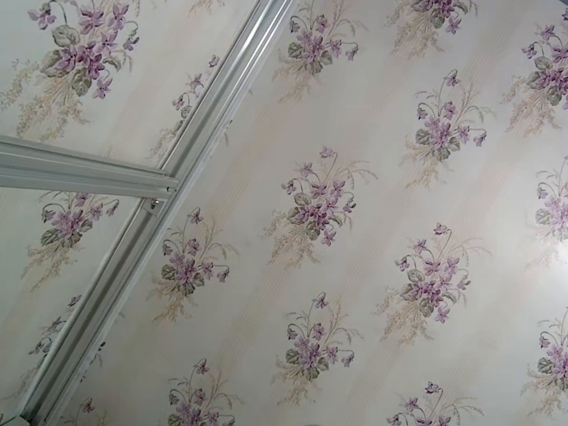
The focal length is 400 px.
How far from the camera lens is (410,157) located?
1.973 feet

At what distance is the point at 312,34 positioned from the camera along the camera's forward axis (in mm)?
626

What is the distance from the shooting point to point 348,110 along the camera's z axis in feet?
2.028

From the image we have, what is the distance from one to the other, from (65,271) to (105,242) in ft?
0.207

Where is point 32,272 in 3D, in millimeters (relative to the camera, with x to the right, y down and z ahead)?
(-302, 69, 532)

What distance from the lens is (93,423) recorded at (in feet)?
2.250

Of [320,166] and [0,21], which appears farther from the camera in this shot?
[320,166]

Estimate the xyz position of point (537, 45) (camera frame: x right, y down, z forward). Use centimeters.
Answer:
(39.0, -24.0, 56.7)

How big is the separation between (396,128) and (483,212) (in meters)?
0.182

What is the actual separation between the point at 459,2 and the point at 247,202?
17.28 inches

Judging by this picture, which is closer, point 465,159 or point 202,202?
point 465,159

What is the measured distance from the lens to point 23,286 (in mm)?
533

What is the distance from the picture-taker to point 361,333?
61.2cm

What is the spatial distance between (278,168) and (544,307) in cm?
46.2

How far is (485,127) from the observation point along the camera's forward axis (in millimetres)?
581

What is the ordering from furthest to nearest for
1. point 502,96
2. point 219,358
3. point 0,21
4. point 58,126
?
point 219,358, point 502,96, point 58,126, point 0,21

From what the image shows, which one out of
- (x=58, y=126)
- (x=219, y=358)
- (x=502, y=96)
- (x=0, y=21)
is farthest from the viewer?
(x=219, y=358)

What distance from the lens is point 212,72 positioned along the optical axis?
609mm

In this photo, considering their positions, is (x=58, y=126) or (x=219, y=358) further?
(x=219, y=358)

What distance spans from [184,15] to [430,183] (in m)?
0.399

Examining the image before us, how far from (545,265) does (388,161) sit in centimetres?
28.6

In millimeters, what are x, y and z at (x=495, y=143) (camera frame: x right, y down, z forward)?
(329, -101, 578)

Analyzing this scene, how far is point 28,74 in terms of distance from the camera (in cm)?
39.3
